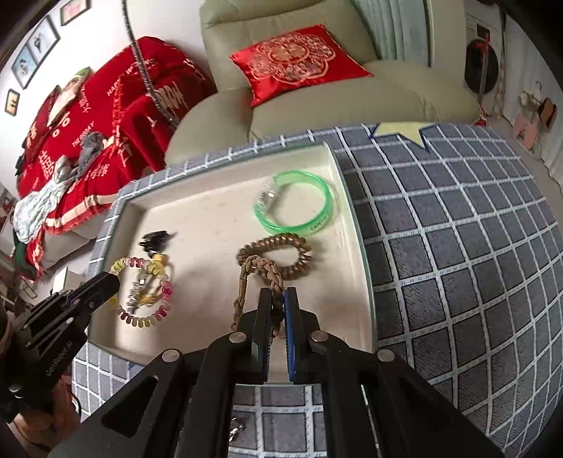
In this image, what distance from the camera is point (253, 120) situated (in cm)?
53.3

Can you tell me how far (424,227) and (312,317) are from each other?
145mm

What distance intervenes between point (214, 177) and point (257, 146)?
8.5 centimetres

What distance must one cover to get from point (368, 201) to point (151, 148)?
762 millimetres

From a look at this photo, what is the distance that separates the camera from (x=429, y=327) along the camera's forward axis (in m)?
0.12

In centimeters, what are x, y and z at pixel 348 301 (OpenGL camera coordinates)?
(5.5, -4.6, -15.4)

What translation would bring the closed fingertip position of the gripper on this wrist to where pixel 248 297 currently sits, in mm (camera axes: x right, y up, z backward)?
(-23, -10, -45)

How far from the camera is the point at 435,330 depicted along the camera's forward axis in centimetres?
12.2

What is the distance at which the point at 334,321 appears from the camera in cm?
14.9

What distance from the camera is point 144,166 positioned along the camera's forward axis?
69.3 cm

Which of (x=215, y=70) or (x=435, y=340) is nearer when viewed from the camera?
(x=435, y=340)

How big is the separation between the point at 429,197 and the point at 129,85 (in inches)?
40.33

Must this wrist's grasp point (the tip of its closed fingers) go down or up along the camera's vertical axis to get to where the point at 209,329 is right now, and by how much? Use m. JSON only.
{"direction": "down", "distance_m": 0.039}

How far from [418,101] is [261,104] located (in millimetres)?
473

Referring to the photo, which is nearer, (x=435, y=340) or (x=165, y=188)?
(x=435, y=340)

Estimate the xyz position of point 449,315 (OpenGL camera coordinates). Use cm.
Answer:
(13.7, -5.9, -12.3)

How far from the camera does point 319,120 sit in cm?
44.5

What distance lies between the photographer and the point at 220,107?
56.3 centimetres

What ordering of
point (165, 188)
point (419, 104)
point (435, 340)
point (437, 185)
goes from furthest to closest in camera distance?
point (419, 104)
point (165, 188)
point (437, 185)
point (435, 340)

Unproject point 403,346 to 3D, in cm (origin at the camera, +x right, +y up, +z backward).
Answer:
(9.4, -7.8, -12.5)

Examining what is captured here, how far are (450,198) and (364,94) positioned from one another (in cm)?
44.5

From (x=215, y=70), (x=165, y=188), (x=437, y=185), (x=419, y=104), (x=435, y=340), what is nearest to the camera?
(x=435, y=340)

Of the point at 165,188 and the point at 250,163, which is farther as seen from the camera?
the point at 165,188

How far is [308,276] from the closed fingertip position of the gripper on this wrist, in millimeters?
50

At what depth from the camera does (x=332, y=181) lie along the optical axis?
0.694ft

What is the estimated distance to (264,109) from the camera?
55.7cm

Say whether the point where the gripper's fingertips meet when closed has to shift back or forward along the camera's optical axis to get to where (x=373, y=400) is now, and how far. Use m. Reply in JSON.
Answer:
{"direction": "back", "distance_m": 0.074}
